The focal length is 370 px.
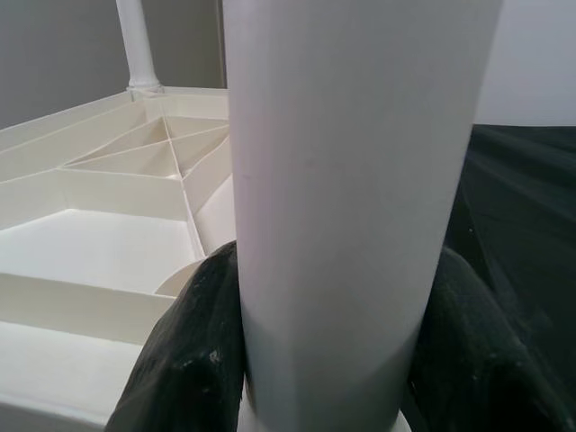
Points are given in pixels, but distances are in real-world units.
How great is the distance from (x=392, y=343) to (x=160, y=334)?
0.127 ft

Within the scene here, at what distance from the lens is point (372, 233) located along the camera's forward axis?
53 millimetres

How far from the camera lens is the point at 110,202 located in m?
0.276

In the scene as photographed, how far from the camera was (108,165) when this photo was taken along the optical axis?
0.299 meters

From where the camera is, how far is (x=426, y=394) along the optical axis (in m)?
0.063

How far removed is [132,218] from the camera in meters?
0.271

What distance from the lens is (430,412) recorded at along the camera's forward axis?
62mm

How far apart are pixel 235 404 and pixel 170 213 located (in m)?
0.219

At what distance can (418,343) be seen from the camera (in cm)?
6.6

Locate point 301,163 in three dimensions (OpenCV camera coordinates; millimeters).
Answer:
(2, -7, 52)

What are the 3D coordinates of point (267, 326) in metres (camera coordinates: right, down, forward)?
(-0.003, 0.020, 0.062)

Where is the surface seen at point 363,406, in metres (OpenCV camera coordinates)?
(0.014, 0.035, 0.064)

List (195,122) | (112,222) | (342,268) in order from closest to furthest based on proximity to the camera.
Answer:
(342,268), (112,222), (195,122)

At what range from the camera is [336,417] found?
0.213ft

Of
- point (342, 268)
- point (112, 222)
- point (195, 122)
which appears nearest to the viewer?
point (342, 268)

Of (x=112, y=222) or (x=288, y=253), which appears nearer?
(x=288, y=253)

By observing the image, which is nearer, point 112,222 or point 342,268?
point 342,268

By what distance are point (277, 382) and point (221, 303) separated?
18 mm

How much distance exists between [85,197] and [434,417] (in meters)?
0.286

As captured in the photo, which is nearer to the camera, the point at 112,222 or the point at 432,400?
the point at 432,400

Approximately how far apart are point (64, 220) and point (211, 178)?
0.111 metres

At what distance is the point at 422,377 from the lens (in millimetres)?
65
